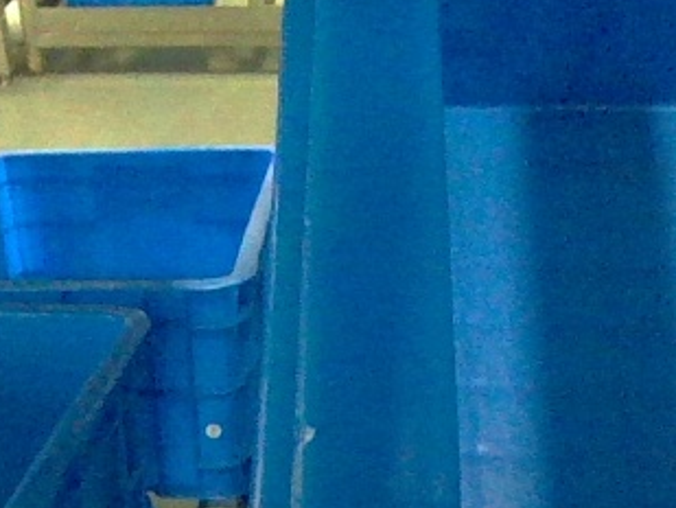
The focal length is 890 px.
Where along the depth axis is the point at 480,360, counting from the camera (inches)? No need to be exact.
10
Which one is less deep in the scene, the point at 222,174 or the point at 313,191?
point at 313,191
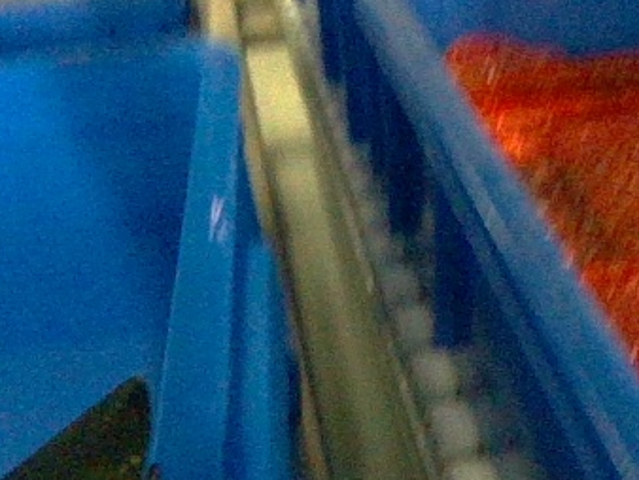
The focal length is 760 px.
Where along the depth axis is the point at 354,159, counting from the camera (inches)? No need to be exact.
21
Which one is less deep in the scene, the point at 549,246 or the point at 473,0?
point at 549,246
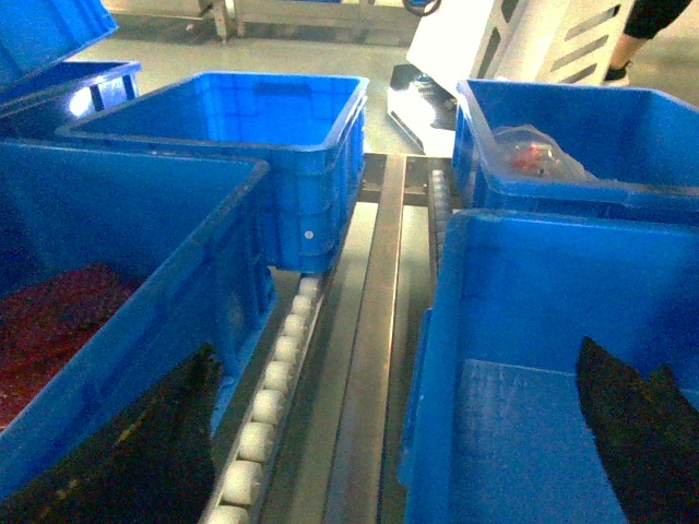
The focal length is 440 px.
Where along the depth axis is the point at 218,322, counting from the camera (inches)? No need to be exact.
14
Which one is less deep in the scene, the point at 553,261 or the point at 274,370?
point at 553,261
